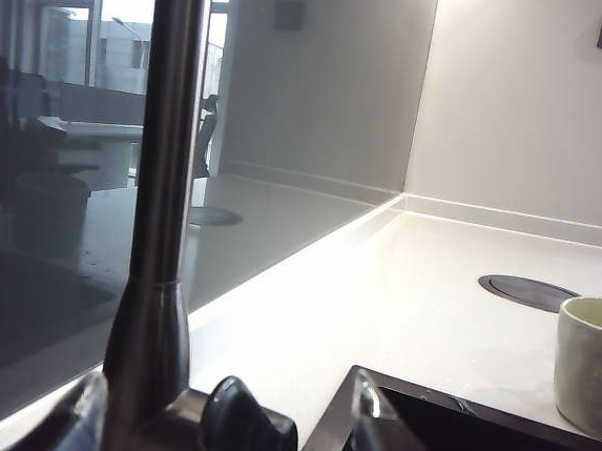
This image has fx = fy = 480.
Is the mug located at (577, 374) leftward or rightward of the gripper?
Measured against the claw, the mug located at (577, 374) lies right.
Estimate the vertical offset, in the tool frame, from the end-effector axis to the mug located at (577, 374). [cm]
The gripper's vertical error to the mug located at (577, 374), expressed in its own frame, is 23.9 centimeters down.
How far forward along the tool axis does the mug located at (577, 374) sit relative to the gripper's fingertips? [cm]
In the gripper's forward direction, the gap from the tips to the mug located at (577, 374) measures 21.4 centimeters.
